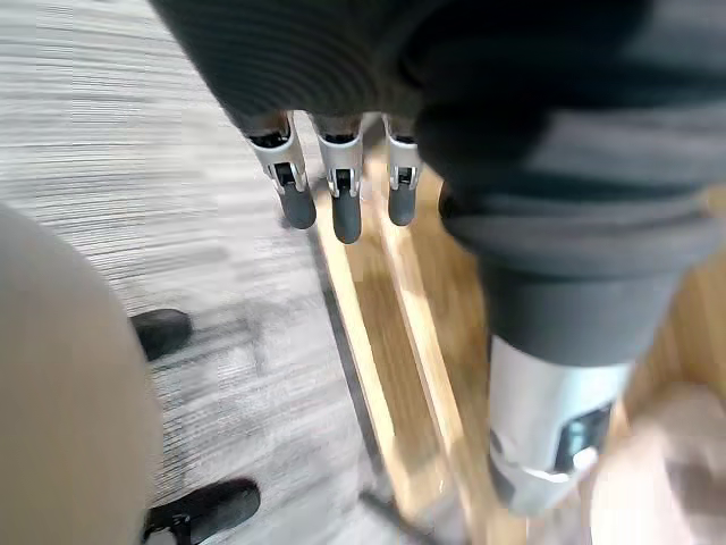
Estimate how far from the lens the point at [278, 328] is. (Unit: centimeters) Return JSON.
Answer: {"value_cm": 55.6}
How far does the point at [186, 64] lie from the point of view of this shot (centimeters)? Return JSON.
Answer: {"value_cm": 54.8}
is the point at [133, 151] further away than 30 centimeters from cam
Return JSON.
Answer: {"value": true}
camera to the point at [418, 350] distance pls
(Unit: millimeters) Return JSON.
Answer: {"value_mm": 348}
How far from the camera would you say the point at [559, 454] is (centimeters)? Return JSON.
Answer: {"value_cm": 7.2}
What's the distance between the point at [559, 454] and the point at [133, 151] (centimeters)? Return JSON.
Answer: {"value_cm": 61.9}
